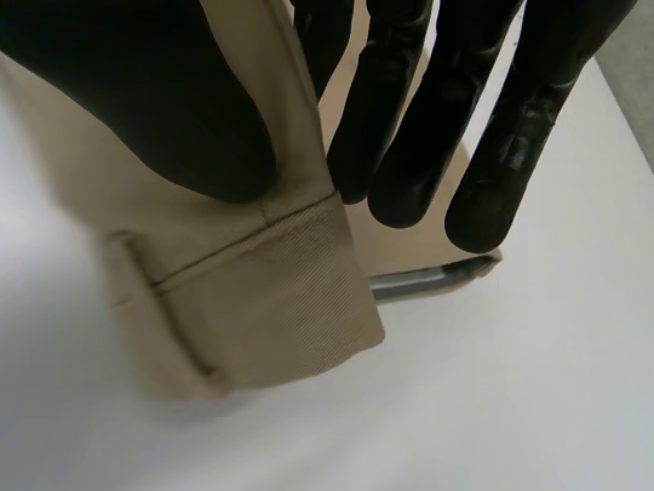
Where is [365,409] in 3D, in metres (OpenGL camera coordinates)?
(0.021, -0.092, -0.268)

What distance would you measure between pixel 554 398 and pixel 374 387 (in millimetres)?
169

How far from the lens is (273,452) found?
0.233 m

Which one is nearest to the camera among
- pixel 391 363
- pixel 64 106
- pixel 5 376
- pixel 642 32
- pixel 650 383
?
pixel 5 376

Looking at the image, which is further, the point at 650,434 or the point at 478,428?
the point at 650,434

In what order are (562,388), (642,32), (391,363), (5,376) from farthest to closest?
1. (642,32)
2. (562,388)
3. (391,363)
4. (5,376)

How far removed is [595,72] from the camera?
638 millimetres

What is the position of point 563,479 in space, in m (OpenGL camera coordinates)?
(0.167, -0.165, -0.336)

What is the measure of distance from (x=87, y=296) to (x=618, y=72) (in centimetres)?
70.7

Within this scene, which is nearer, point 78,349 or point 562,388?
point 78,349

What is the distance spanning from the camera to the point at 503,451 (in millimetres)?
314

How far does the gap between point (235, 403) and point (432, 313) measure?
0.485 feet

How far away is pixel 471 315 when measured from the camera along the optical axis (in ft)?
1.113

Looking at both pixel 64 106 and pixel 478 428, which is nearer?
pixel 64 106

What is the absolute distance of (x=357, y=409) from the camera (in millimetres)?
266

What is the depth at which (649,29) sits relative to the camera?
60.0 centimetres

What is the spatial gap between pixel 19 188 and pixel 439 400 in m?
0.255

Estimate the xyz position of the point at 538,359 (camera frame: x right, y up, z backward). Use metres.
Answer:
(0.161, -0.087, -0.363)

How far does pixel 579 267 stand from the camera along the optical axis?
0.439 metres

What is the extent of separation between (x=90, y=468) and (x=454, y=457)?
0.202m

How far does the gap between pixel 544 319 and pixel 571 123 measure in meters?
0.280

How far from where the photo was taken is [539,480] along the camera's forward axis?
322 mm

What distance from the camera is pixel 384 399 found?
27.7cm
